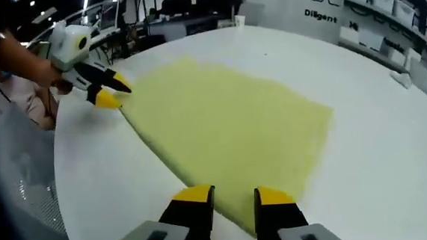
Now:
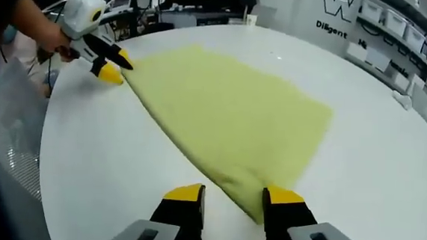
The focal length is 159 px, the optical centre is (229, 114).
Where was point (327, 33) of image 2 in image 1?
[317, 20]
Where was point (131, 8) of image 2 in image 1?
[118, 29]
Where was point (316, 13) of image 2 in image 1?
[303, 2]
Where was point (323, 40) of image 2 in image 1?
[314, 28]
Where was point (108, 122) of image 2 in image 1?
[115, 155]
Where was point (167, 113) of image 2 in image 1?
[170, 139]
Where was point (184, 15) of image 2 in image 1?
[172, 24]
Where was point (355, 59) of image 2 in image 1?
[349, 42]
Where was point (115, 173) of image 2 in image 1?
[132, 206]
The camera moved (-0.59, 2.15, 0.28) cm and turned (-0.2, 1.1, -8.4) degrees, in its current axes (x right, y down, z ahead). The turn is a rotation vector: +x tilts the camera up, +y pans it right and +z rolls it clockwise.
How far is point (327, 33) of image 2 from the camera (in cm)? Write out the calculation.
Same point in image 1: (317, 20)
Lens distortion: too large to triangulate
Depth ≈ 186.9 cm
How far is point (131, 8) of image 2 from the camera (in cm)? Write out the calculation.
Same point in image 1: (118, 29)
Lens distortion: too large to triangulate
Depth ≈ 48.1 cm
